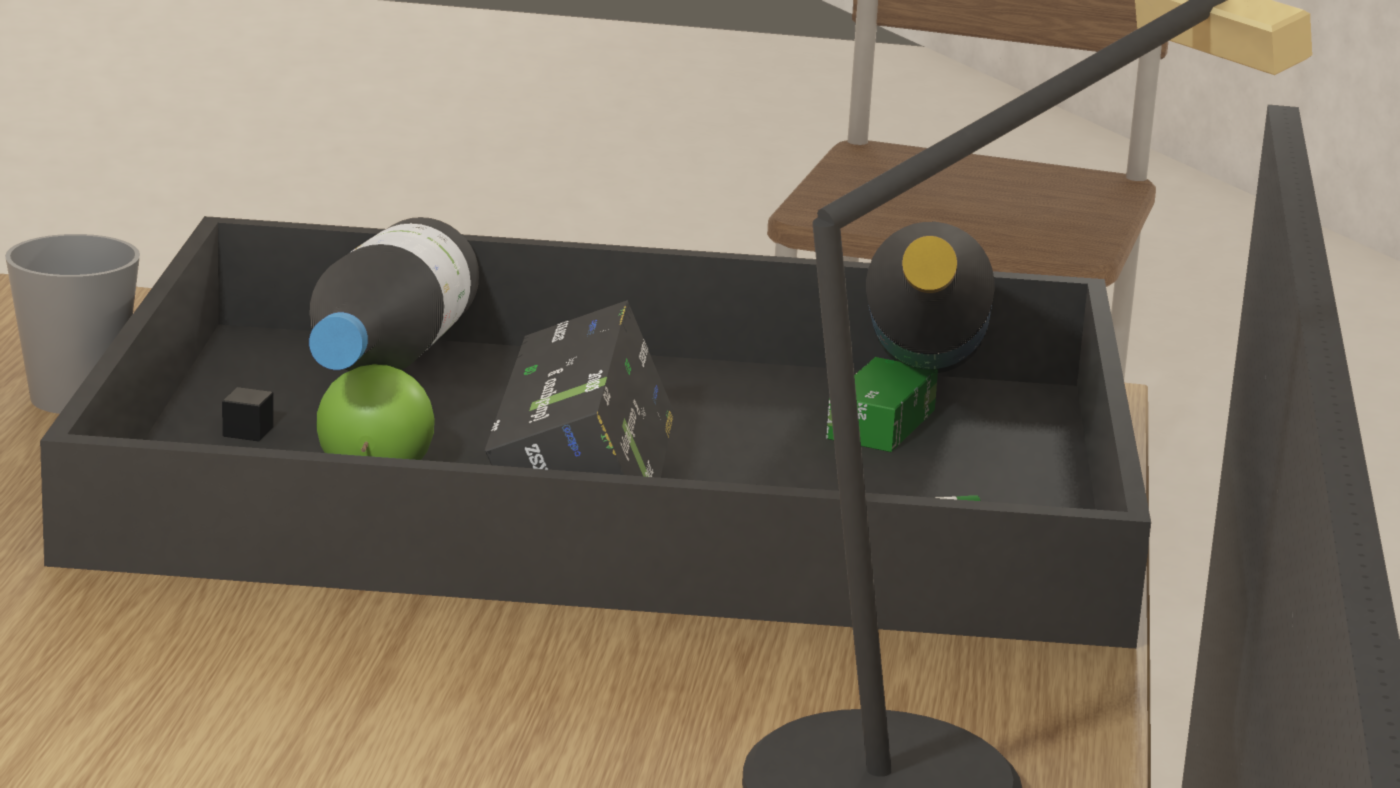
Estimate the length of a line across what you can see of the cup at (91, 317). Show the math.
Real size: about 7.0 cm
Opposite edges: (18, 330), (132, 310)
Apparent size = sqrt((132 - 18)^2 + (330 - 310)^2) = 116 px
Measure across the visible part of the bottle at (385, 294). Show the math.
Real size: about 7.3 cm
Opposite edges: (347, 254), (432, 343)
Apparent size = sqrt((432 - 347)^2 + (343 - 254)^2) = 123 px
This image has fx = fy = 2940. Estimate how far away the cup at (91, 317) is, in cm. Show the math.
Depth = focal length * real size / apparent size = 2940 * 7.0 / 116 = 177.4 cm
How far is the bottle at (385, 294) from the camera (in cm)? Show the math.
Depth = focal length * real size / apparent size = 2940 * 7.3 / 123 = 174.5 cm
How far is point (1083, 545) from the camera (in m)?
1.575
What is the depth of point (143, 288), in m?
2.047
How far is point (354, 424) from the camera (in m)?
1.708
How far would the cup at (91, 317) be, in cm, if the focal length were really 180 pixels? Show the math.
Depth = focal length * real size / apparent size = 180 * 7.0 / 116 = 10.9 cm
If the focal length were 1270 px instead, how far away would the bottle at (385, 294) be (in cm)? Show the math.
Depth = focal length * real size / apparent size = 1270 * 7.3 / 123 = 75.4 cm
